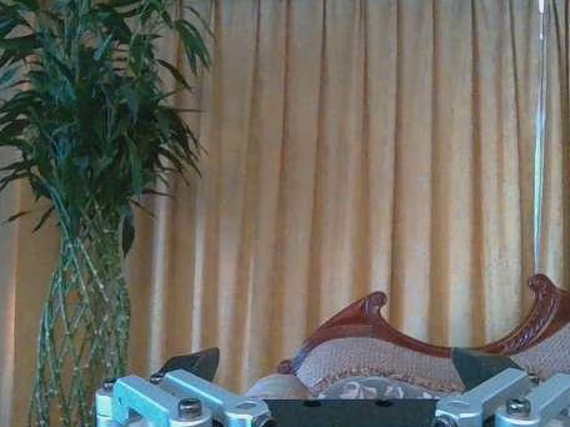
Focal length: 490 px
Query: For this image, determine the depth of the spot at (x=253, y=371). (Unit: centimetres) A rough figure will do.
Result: about 226 centimetres
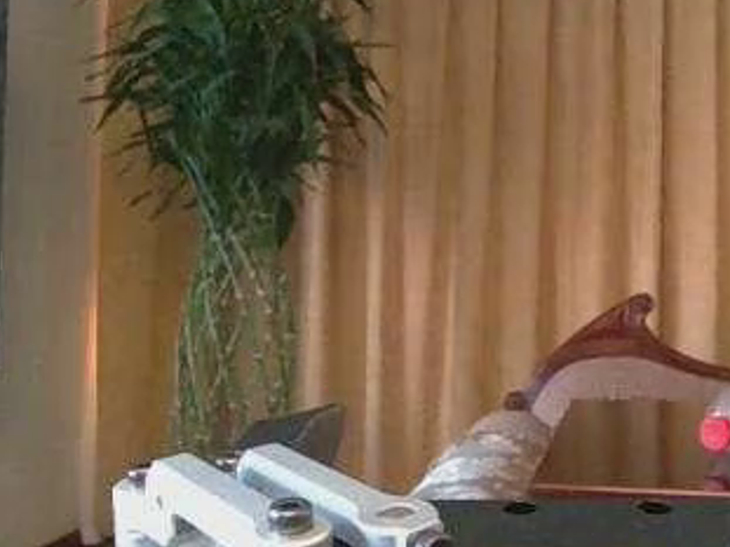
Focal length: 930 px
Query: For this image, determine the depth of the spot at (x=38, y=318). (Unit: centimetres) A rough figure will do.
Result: about 297 centimetres
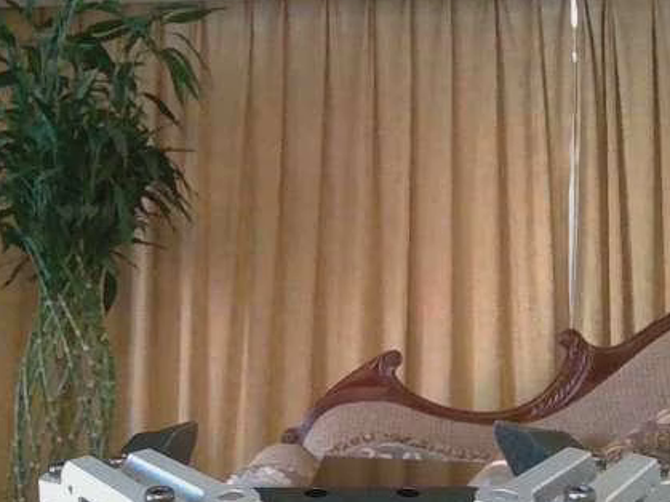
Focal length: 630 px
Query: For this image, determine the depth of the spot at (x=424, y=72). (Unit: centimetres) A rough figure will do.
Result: about 259 centimetres
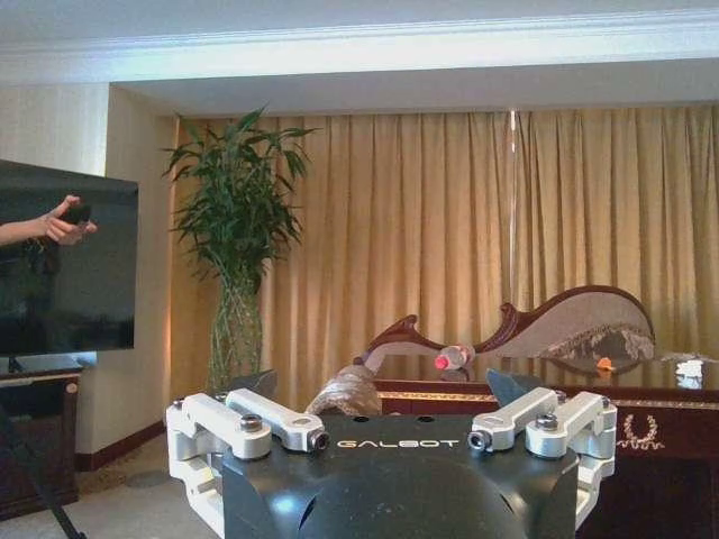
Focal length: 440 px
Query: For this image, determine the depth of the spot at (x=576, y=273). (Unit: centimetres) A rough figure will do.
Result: about 303 centimetres
